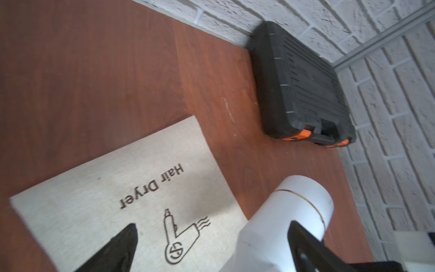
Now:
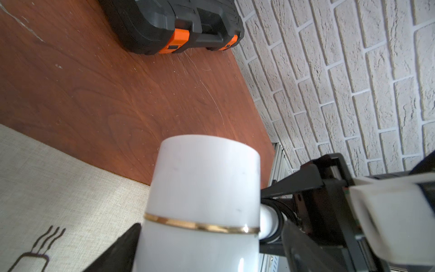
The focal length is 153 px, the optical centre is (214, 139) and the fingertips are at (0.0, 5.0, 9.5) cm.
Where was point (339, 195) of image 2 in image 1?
out of view
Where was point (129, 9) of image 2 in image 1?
[281, 115]
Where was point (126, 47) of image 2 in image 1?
[266, 132]
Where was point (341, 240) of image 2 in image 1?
out of view
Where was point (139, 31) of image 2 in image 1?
[281, 126]
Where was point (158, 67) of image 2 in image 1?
[277, 147]
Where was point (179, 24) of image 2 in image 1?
[306, 127]
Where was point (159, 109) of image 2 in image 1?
[271, 175]
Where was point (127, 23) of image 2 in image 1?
[275, 122]
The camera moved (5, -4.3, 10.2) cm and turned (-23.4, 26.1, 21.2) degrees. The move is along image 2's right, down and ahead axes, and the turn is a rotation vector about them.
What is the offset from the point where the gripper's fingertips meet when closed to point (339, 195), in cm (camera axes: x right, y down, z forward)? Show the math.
Same point in image 1: out of view, so can't triangulate
Estimated depth ~ 14.3 cm
Right of the camera ~ 11.7 cm
Down from the camera ~ 4.9 cm
Offset = (right, down, depth) - fingertips = (11.7, 4.9, 14.3) - (0.0, 5.0, 9.5) = (11.7, -0.1, 4.8) cm
Would the fingertips close on that exact spot? no
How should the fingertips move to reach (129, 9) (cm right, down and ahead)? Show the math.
Same point in image 1: (281, 115)
Lens distortion: small
Corrected for the turn = (281, 115) rotated by (23.4, -26.1, -21.2) degrees = (186, 34)
Parallax in x = 186 - 129 = 57 px
Pixels from centre = 186 - 214 = -28 px
Depth = (focal length * move right - pixels from centre * move ahead) / parallax = (153 * 5 - (-28) * 10.2) / 57 = (765 - (-285.6)) / 57 = 1050.6 / 57 = 18.4 cm
Right of the camera ~ -10.2 cm
Down from the camera ~ -14.7 cm
Offset = (right, down, depth) - fingertips = (-10.2, -14.7, 18.4) - (0.0, 5.0, 9.5) = (-10.2, -19.7, 8.9) cm
Would the fingertips close on that exact spot? no
